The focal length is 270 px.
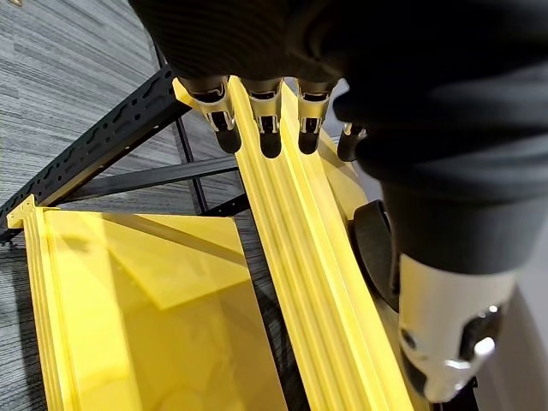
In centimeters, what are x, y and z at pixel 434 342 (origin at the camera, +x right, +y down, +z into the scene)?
(4.1, 3.2, 7.2)

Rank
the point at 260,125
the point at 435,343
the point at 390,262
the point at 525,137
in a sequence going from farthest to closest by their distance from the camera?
1. the point at 390,262
2. the point at 260,125
3. the point at 435,343
4. the point at 525,137

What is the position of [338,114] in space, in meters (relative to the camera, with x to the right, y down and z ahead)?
(0.015, -0.027, 0.068)

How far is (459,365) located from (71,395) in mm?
612

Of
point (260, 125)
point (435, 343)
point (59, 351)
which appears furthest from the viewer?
point (59, 351)

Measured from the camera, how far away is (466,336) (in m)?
0.067

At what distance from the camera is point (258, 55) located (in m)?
0.078

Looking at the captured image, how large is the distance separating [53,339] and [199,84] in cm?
59.2

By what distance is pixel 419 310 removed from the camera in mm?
70

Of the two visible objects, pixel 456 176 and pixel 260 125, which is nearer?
pixel 456 176

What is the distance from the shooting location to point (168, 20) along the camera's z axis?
0.231 feet

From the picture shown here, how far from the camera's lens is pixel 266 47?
76 mm

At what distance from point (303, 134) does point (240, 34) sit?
104mm

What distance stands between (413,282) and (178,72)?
97 mm

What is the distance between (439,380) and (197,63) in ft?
0.392

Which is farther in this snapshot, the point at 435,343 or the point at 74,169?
the point at 74,169

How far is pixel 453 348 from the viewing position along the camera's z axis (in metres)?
0.070

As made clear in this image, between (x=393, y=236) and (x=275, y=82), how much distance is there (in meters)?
0.095

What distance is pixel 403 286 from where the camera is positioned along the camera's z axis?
74 mm

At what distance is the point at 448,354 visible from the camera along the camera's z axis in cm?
7.2

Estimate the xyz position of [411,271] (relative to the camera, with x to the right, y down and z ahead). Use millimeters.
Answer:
(33, 13, 68)

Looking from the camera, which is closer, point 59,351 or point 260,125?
point 260,125

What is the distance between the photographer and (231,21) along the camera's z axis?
6.8cm
